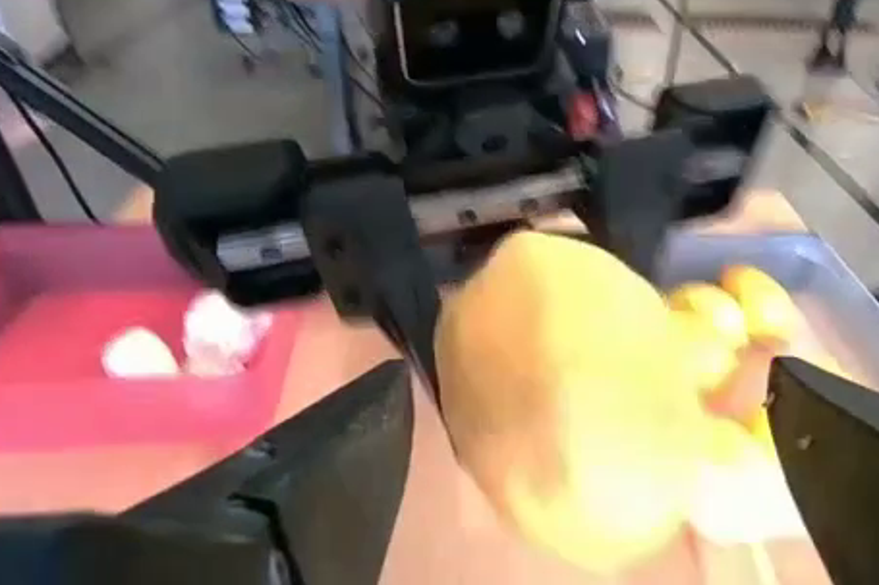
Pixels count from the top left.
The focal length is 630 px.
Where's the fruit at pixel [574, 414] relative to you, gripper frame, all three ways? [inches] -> Left by 0.1 inches, down by 0.2 inches, forward by 0.1 inches
